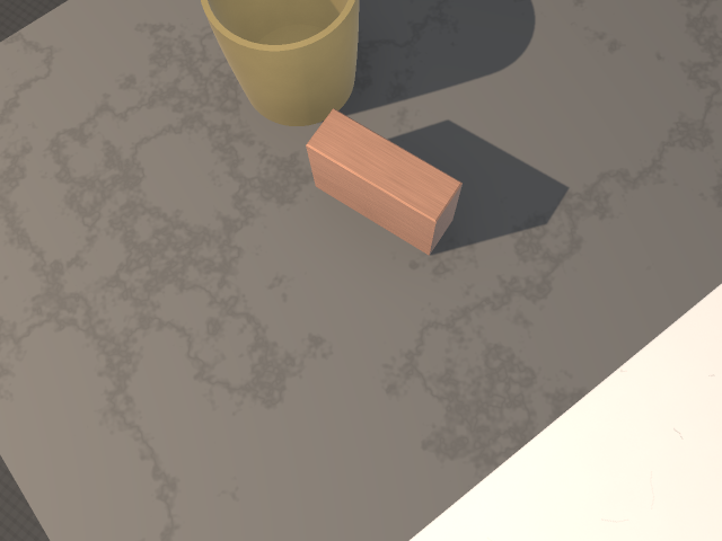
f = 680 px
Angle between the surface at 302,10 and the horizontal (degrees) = 85
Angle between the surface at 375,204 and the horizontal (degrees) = 90
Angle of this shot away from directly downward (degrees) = 16
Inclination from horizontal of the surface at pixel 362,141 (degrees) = 0
